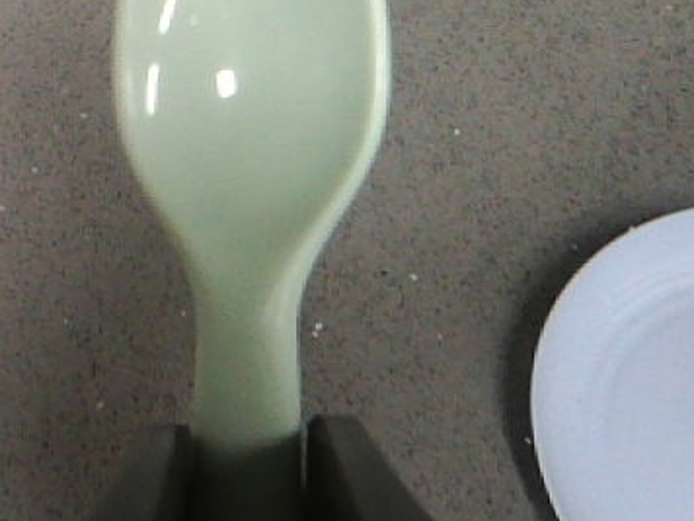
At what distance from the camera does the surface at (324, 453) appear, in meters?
0.106 m from the camera.

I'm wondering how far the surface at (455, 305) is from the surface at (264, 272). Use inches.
Around 13.6 in, point to point.

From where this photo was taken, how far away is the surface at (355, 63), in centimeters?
It's roughly 13.8 cm from the lens.

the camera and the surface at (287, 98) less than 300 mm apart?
Yes

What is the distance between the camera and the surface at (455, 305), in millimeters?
I'd say 462 mm.

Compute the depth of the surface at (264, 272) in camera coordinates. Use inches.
It's about 4.8 in away.

